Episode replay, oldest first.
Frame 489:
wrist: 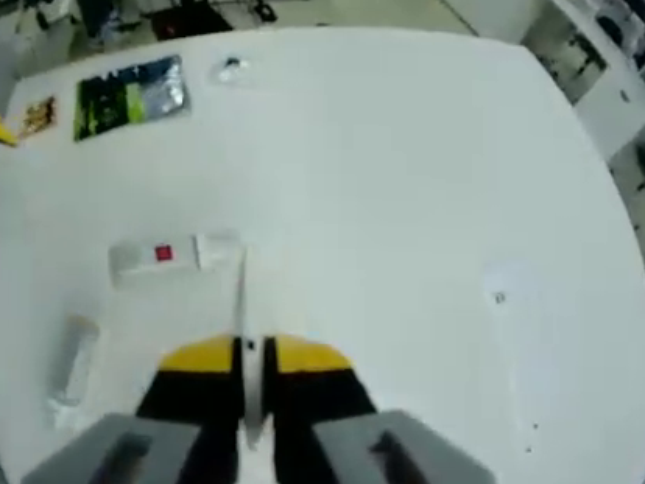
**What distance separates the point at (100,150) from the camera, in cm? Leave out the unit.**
29.9

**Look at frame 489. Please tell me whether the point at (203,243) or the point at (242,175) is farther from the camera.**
point at (242,175)

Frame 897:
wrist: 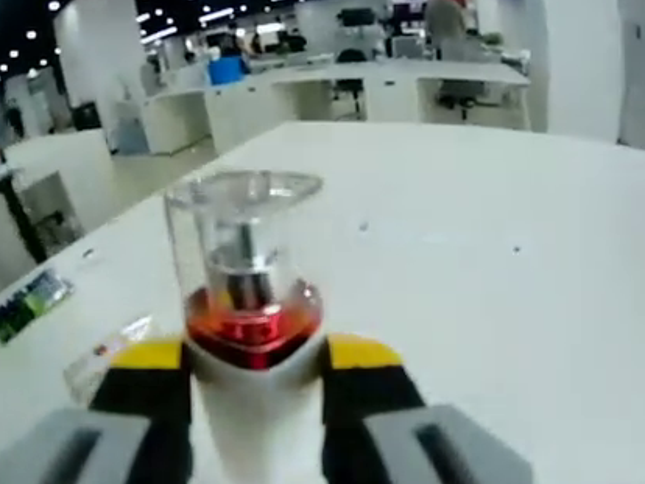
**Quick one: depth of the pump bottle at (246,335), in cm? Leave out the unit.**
8.1

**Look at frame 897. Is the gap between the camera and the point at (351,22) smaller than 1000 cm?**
Yes.

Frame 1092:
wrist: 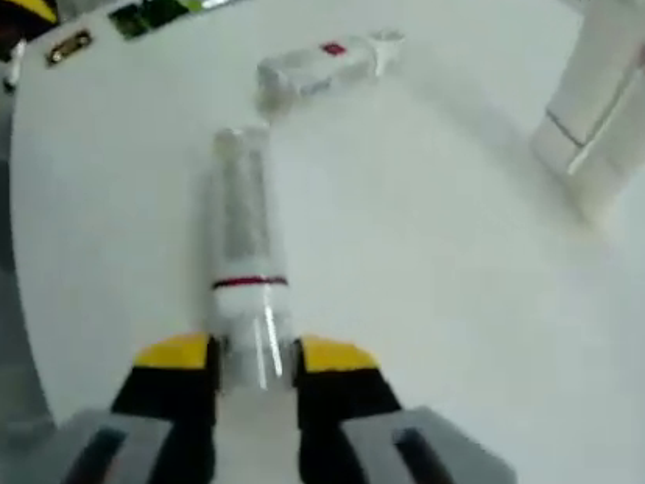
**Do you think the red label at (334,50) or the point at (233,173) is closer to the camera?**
point at (233,173)

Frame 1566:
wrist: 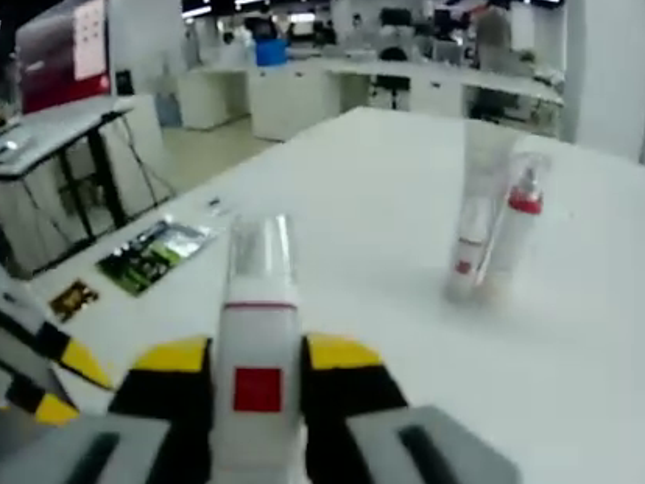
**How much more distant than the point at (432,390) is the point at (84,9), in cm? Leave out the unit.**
9.7

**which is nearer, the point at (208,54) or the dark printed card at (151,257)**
dark printed card at (151,257)

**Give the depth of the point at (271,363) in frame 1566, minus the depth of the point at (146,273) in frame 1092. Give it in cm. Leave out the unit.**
-4.2

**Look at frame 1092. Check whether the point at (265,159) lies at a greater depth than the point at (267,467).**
Yes.

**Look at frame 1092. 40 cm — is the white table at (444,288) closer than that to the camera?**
Yes.

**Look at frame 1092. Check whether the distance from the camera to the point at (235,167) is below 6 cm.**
No.

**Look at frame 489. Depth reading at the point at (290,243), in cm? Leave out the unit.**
32.0

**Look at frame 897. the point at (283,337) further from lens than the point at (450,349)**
No.

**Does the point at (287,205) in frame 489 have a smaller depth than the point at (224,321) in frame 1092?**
No.

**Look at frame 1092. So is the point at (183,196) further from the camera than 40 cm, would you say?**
No.

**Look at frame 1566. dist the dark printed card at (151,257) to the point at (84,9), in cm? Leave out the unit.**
47.8

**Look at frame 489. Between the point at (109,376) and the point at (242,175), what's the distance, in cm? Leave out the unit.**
24.6

